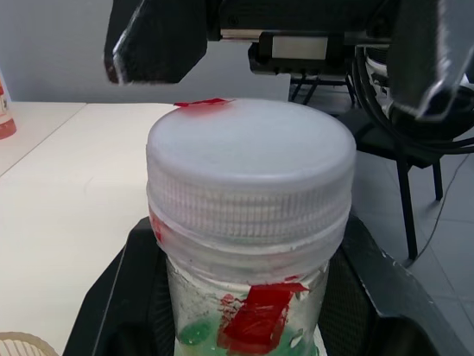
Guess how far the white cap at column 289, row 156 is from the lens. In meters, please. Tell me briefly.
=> The white cap at column 289, row 156 appears at a camera distance of 0.06 meters.
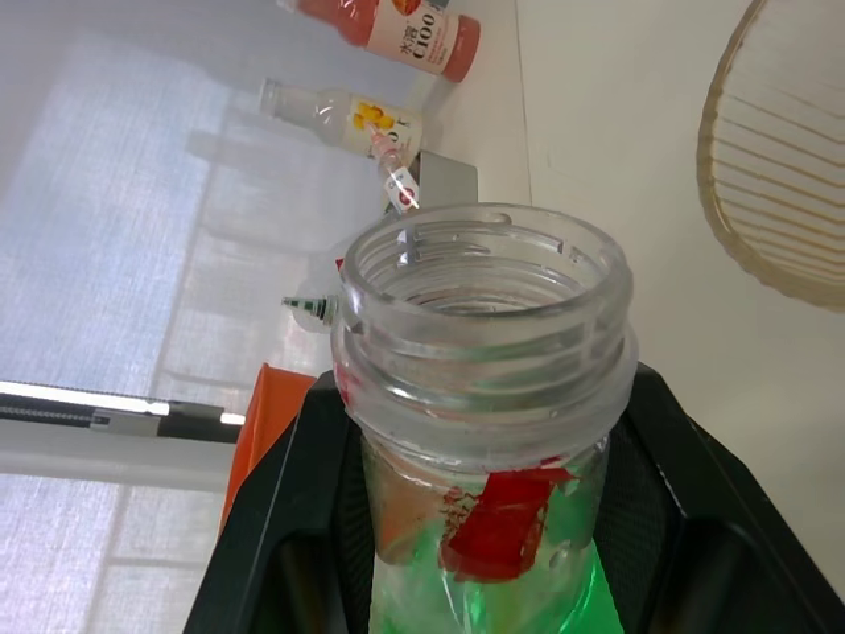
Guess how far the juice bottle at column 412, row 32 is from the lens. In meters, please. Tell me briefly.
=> The juice bottle at column 412, row 32 appears at a camera distance of 0.49 meters.
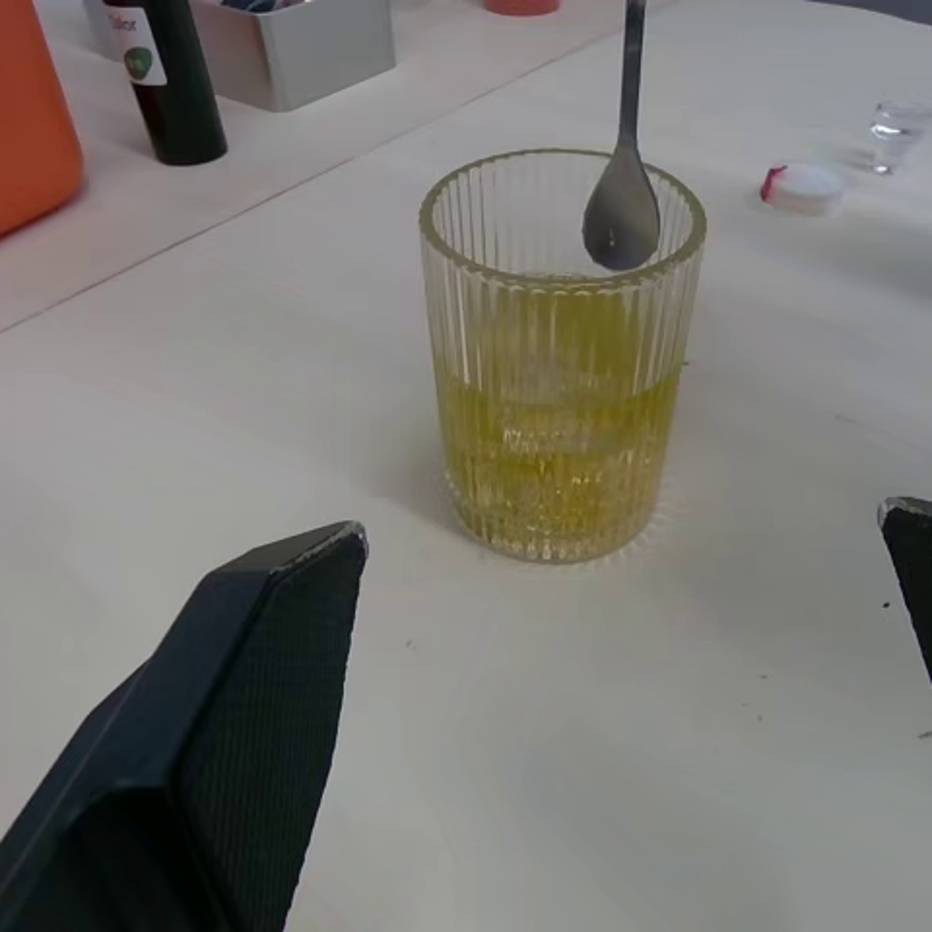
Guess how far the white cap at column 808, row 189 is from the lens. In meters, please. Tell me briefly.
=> The white cap at column 808, row 189 appears at a camera distance of 0.37 meters.
